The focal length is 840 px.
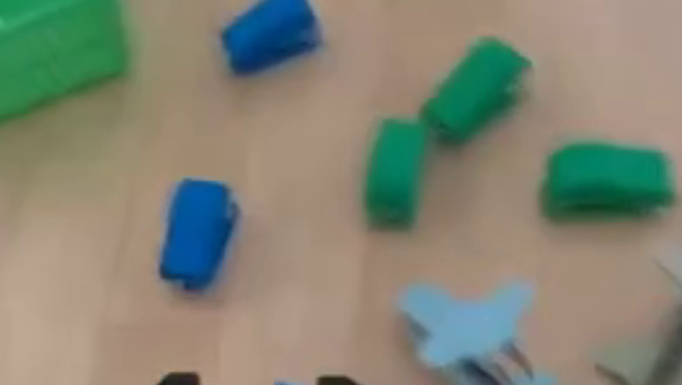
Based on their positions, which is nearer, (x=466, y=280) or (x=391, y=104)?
(x=466, y=280)

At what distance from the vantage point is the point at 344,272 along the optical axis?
0.299 m

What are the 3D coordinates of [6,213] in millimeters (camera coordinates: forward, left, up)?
(329, 138, -8)

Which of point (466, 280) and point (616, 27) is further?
point (616, 27)

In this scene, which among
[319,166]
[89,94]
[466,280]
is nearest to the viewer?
[466,280]

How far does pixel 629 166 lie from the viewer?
0.951ft

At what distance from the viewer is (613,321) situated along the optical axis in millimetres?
279

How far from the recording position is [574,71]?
0.332 meters

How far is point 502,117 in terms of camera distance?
1.067ft

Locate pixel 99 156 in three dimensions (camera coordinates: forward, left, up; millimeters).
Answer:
(339, 100, 15)

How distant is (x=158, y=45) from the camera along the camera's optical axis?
0.367 m

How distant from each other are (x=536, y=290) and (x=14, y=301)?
189 millimetres

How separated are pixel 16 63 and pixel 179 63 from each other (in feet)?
0.226

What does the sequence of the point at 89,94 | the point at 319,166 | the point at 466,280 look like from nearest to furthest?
the point at 466,280, the point at 319,166, the point at 89,94

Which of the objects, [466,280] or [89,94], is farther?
[89,94]

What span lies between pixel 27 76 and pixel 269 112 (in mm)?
101

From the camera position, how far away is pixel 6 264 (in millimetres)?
315

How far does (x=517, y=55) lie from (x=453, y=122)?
0.032 metres

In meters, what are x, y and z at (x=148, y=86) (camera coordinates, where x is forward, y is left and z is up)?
(0.355, 0.083, 0.045)

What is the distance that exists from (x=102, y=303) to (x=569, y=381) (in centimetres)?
16.2

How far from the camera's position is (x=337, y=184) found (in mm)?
318

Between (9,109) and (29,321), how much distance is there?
0.101 m

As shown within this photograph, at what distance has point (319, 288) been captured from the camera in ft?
0.973
